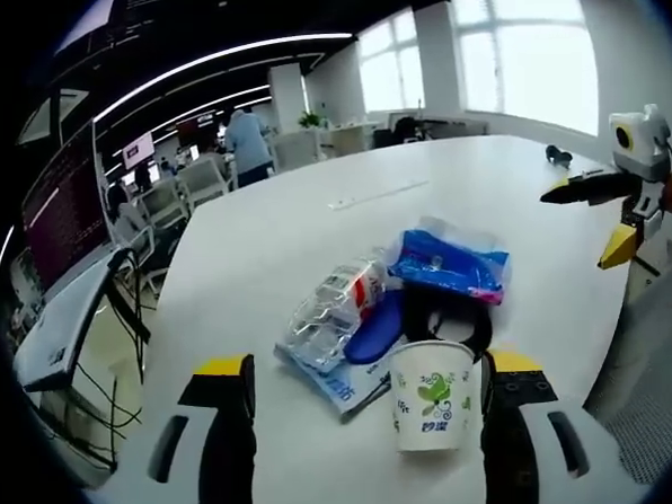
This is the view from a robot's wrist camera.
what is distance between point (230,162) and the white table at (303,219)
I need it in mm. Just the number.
2461
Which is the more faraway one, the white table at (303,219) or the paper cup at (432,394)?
white table
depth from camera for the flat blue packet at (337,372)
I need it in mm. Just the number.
216
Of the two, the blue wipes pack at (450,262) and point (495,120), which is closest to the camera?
blue wipes pack at (450,262)
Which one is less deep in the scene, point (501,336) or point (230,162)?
point (501,336)
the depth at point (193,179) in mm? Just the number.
2102
